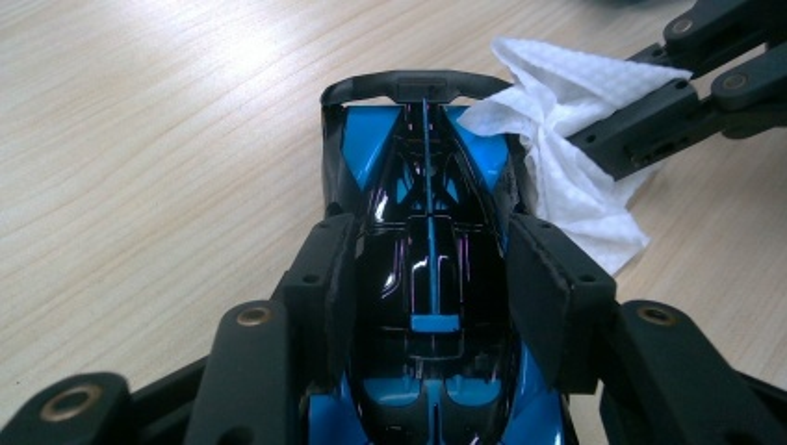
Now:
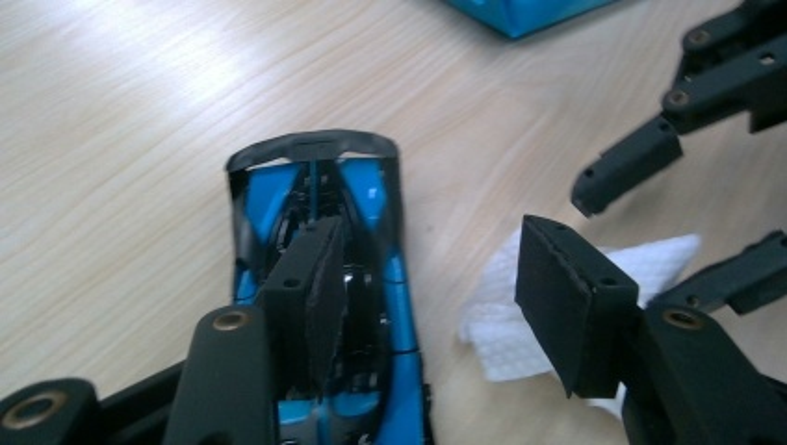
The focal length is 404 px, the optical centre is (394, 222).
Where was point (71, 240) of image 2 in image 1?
[136, 182]
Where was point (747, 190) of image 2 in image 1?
out of view
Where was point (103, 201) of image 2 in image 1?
[170, 144]
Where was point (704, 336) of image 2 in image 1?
on the gripper
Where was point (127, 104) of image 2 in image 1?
[198, 47]
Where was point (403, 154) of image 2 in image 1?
hidden
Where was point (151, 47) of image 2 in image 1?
out of view
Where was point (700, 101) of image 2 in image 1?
moved
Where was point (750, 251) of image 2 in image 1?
moved
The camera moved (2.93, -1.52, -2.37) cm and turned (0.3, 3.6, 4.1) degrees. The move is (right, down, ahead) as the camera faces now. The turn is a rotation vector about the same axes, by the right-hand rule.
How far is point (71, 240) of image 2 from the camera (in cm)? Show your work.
In image 1: (136, 182)
Lens distortion: small
With the camera's turn undone = (136, 182) rotated by (-0.3, -3.6, -4.1) degrees = (97, 203)
Shift in y = 203 - 240 = -37 px
Pixels from centre = 203 - 222 = -19 px
Depth = (focal length * move down - pixels from centre * move ahead) / shift = (404 * (-1.52) - (-19) * (-2.37)) / (-37) = (-614.08 - 45.03) / (-37) = -659.11 / (-37) = 17.8 cm
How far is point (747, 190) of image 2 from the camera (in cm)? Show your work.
In image 1: out of view, so can't triangulate
Estimated depth ≈ 19.3 cm
